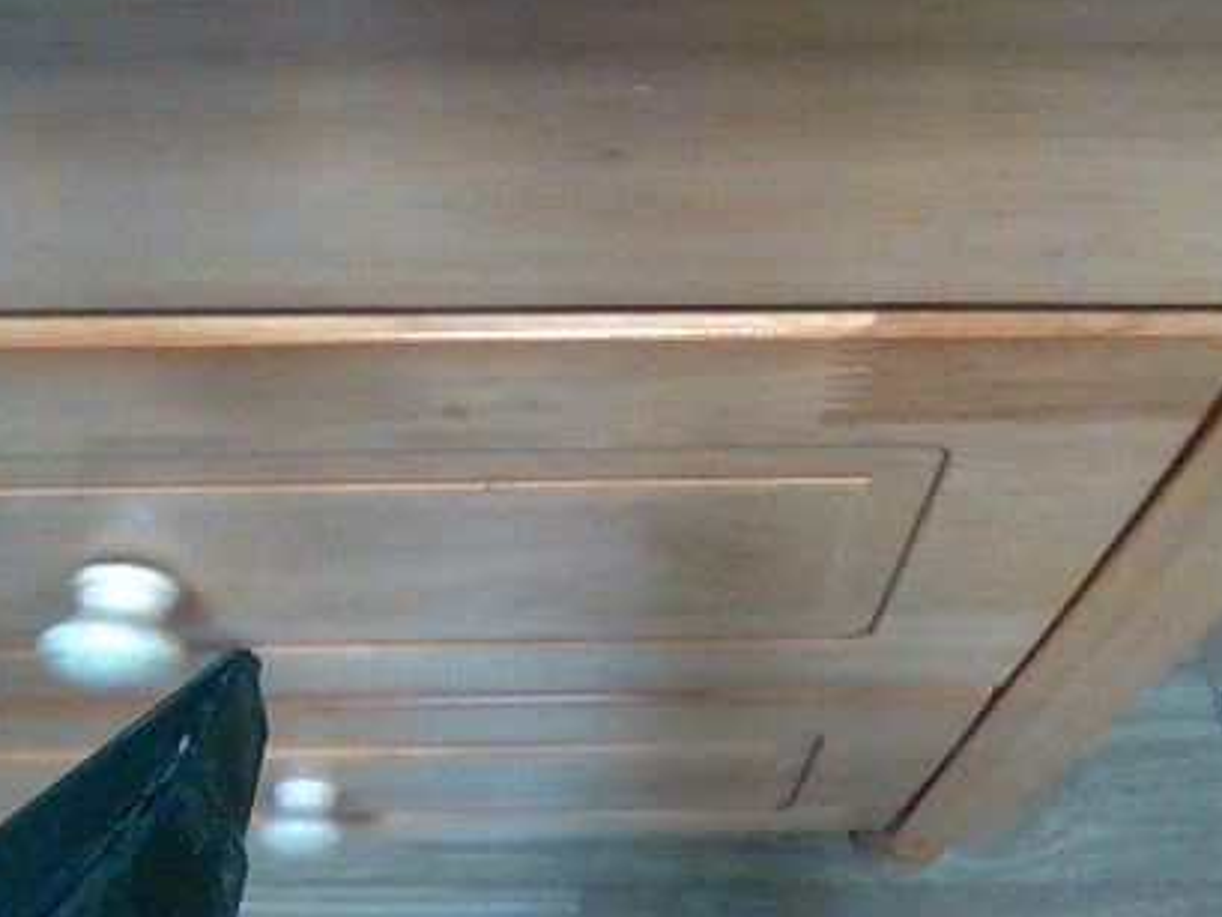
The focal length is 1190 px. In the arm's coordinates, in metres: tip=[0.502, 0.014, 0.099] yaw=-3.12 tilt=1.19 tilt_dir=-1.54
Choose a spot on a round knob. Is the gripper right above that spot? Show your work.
Round knob: pixel (112, 646)
Where the gripper would land: below the picture
Offset right in the picture ≈ -0.102 m
Offset up in the picture ≈ 0.051 m
Picture right, in the arm's axes = (cos(yaw), sin(yaw)) = (cos(-3.12), sin(-3.12)) = (-1.000, -0.022)
Picture up, in the arm's axes = (-sin(yaw), cos(yaw)) = (0.022, -1.000)
Move = offset right · picture right + offset up · picture up = -0.102 · (-1.000, -0.022) + 0.051 · (0.022, -1.000) = (0.103, -0.049) m
Target = tip + move = (0.502, 0.014) + (0.103, -0.049) = (0.605, -0.035) m
Length of the move = √(0.103² + (-0.049)²) = 0.114 m
Lined up (within 0.02 m)? 0.114 ≥ 0.02, so no
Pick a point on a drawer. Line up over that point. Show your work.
Drawer: pixel (835, 497)
Where the gripper would land: below the picture
Offset right in the picture ≈ 0.023 m
Offset up in the picture ≈ 0.069 m
Picture right, in the arm's axes = (cos(yaw), sin(yaw)) = (cos(-3.12), sin(-3.12)) = (-1.000, -0.022)
Picture up, in the arm's axes = (-sin(yaw), cos(yaw)) = (0.022, -1.000)
Move = offset right · picture right + offset up · picture up = 0.023 · (-1.000, -0.022) + 0.069 · (0.022, -1.000) = (-0.021, -0.070) m
Target = tip + move = (0.502, 0.014) + (-0.021, -0.070) = (0.481, -0.056) m
Length of the move = √((-0.021)² + (-0.070)²) = 0.073 m
Lined up before the move (within 0.02 m)? 0.073 ≥ 0.02, so no
